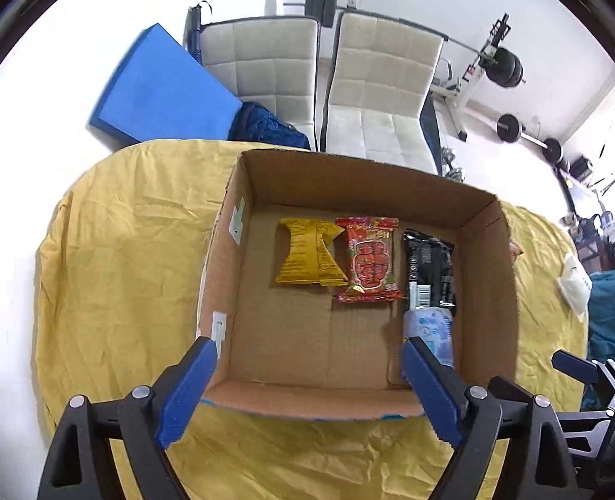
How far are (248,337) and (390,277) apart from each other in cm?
18.6

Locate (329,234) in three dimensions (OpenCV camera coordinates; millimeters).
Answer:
(26, -19, 306)

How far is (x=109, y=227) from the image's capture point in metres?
0.314

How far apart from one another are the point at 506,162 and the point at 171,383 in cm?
234.9

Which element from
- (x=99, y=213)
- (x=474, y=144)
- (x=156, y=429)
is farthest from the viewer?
(x=474, y=144)

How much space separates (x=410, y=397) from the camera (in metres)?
0.237

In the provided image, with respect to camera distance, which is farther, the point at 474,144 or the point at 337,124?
the point at 474,144

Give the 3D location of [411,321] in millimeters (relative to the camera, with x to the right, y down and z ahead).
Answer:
(122, 82, 272)

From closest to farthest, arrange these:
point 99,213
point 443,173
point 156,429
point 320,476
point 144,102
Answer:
1. point 156,429
2. point 320,476
3. point 99,213
4. point 144,102
5. point 443,173

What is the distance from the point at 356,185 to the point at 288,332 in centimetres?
19.4

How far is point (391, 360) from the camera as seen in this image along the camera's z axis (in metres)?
0.290

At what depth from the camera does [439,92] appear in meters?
1.615

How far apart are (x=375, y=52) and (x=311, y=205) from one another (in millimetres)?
782

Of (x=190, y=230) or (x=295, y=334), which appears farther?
(x=190, y=230)

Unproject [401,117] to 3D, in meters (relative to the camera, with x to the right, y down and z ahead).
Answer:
(0.390, -0.560, 0.913)

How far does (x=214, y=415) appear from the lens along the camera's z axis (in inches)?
9.71

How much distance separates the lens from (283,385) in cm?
27.2

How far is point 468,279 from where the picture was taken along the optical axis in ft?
1.043

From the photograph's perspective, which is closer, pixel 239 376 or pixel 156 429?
pixel 156 429

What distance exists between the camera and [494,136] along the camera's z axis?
64.75 inches

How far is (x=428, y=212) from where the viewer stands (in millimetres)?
325

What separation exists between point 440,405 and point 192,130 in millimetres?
702

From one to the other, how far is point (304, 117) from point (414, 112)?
1.558 ft
